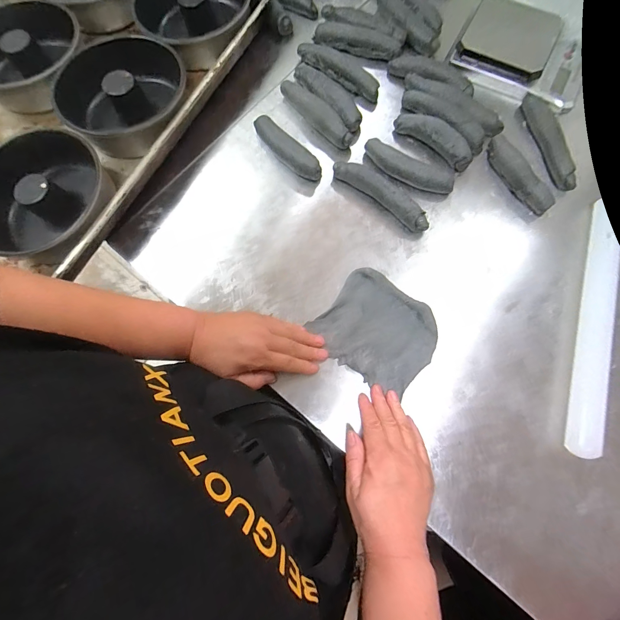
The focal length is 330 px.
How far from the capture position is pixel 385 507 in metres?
0.303

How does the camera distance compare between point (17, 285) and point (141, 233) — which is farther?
point (141, 233)

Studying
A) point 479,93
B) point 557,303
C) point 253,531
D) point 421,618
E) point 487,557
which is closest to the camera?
point 253,531

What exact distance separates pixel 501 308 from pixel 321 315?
0.223 meters

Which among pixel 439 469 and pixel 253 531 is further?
pixel 439 469

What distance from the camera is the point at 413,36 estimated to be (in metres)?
0.511

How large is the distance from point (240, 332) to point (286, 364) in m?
0.061

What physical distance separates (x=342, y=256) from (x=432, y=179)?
0.159m

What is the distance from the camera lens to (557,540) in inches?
13.58

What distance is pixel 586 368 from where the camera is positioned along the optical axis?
1.254ft

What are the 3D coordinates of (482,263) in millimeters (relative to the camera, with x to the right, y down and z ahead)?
(223, -60, 430)

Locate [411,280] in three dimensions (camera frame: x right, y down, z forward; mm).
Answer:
(131, -38, 428)

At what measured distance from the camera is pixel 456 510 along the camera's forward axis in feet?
1.160

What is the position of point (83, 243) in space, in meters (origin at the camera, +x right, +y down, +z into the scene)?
(-0.269, -0.079, 0.394)

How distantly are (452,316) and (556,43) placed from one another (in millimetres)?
450

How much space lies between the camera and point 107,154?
46.4cm

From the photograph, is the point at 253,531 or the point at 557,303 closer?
the point at 253,531

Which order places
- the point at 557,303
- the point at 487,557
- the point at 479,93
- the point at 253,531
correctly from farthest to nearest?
the point at 479,93, the point at 557,303, the point at 487,557, the point at 253,531

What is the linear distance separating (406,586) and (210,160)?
1.730 feet

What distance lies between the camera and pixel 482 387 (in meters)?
0.385

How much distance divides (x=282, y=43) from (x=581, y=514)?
29.21 inches

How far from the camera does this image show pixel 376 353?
1.294 ft

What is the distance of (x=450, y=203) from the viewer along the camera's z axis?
45.0 cm
